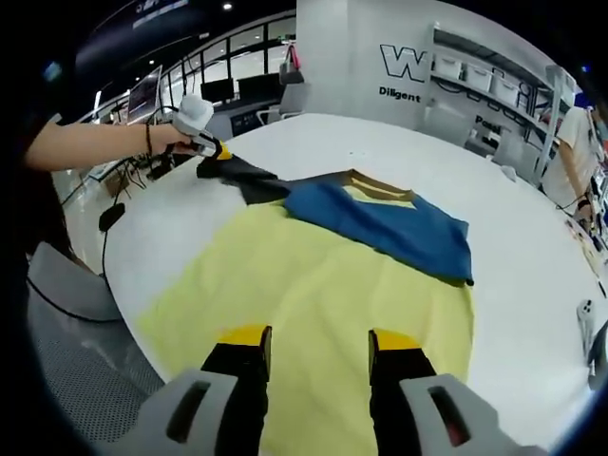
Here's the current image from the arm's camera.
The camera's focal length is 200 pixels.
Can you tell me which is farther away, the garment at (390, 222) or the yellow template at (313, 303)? The garment.
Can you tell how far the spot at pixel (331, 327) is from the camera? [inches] 7.0 in.
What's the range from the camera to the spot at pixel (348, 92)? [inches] 81.6 in.
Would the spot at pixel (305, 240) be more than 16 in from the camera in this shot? No.
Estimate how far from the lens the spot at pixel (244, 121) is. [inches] 74.1 in.
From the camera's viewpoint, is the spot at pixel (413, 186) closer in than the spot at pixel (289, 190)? No.
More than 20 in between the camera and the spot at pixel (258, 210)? No.
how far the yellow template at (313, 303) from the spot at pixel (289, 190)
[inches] 7.5 in.
